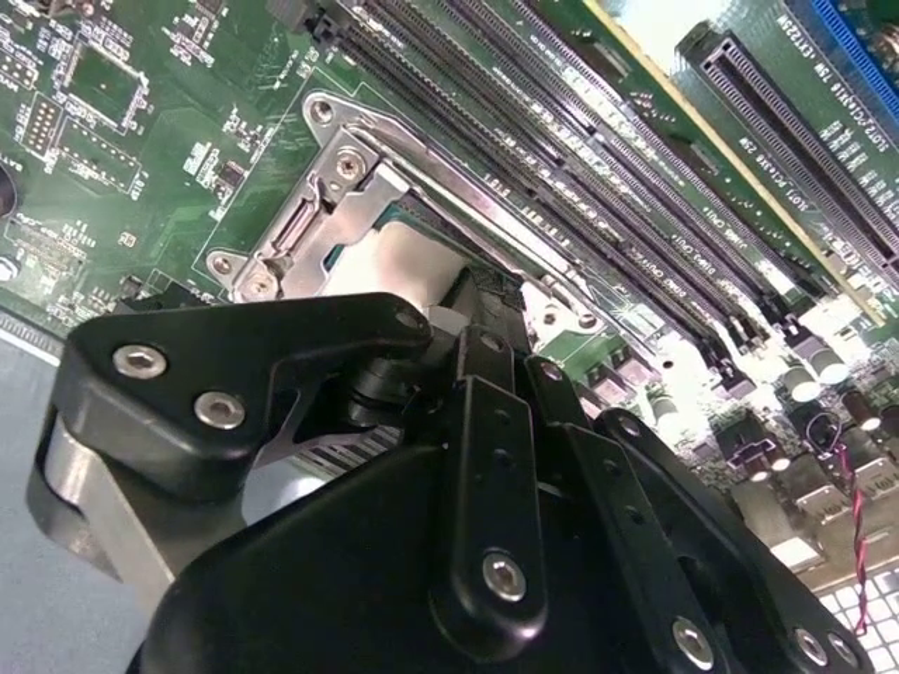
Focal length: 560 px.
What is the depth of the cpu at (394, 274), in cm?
15.7
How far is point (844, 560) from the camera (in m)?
0.183
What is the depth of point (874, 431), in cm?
18.1
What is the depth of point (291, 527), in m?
0.063
